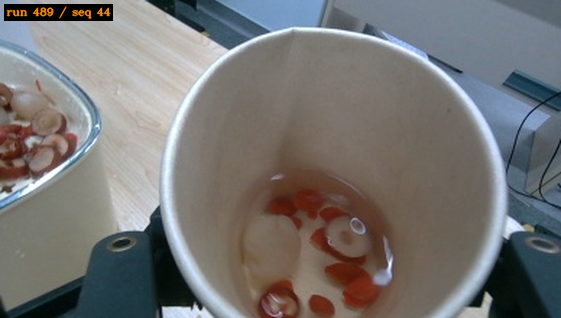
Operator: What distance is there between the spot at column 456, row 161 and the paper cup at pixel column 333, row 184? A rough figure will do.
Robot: 3 inches
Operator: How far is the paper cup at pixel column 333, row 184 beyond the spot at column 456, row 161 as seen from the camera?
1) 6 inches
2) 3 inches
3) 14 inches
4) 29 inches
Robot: 2
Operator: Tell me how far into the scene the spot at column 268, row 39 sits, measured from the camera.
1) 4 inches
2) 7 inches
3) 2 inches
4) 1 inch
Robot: 1
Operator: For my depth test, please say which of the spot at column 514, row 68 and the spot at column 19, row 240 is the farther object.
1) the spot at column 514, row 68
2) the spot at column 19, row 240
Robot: 1
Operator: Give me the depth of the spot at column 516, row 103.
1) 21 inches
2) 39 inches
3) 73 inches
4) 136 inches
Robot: 3
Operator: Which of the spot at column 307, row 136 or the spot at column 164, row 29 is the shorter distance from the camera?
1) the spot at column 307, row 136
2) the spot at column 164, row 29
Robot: 1
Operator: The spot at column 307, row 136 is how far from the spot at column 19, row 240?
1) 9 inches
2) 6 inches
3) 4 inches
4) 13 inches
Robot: 2
